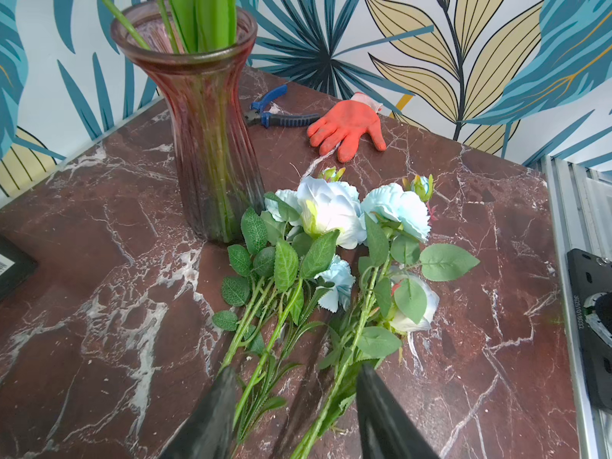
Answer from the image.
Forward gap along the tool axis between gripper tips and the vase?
Still 0.186 m.

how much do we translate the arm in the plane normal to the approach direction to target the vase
Go 0.076 m to the left and 0.018 m up.

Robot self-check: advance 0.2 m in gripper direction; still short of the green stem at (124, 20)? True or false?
False.

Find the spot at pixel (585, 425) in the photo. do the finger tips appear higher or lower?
The finger tips are higher in the photo.

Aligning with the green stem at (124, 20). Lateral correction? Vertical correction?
Shift it 0.115 m to the left and 0.127 m up.

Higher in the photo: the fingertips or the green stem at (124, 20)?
In the photo, the green stem at (124, 20) appears higher than the fingertips.

